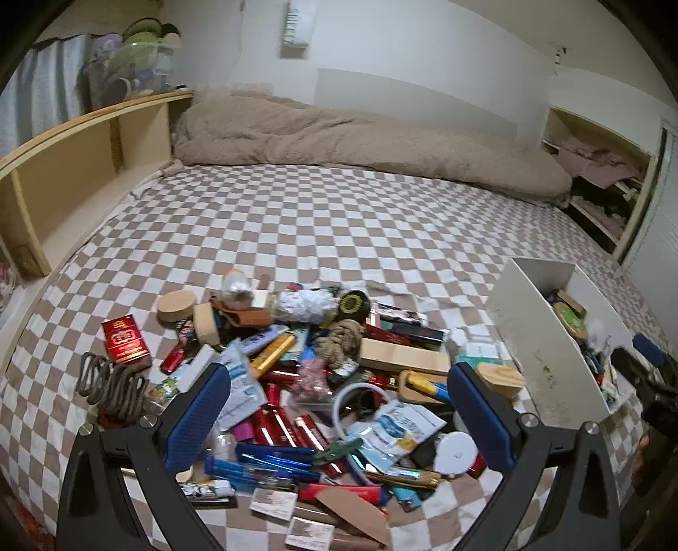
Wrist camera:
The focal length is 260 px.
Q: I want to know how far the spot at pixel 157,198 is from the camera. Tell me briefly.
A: Somewhere near 22.7 in.
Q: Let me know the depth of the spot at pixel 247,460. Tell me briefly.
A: About 7.8 in from the camera.
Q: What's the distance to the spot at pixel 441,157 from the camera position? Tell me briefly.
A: Somewhere near 34.1 in.
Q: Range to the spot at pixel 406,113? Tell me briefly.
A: 39.6 in or so.
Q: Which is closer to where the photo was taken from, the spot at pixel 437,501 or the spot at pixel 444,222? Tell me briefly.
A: Going with the spot at pixel 437,501.
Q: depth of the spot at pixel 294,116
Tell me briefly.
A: 32.2 in from the camera.
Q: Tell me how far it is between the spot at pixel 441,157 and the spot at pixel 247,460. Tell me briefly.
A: Best guess: 42.4 in.
